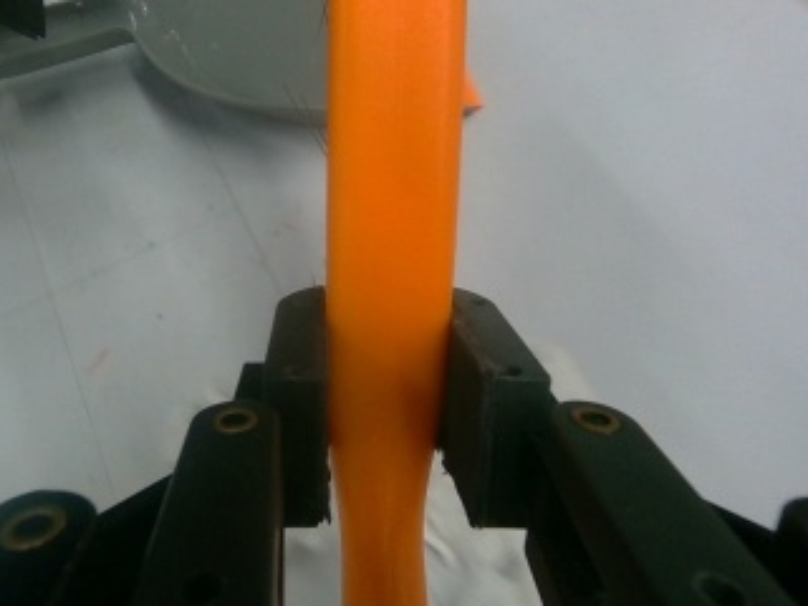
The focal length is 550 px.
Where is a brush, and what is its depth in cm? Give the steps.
Pixel: (392, 228)
Edge pixels: (326, 301), (450, 303)
Apparent size = √((450 − 326)² + (303 − 301)²) = 124 px
Real size ≈ 2.0 cm
Distance = focal length × real size / apparent size = 550 × 2.0 / 124 = 8.9 cm
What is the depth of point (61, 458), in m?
0.213
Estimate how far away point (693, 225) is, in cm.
22.9
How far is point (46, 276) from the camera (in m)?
0.244
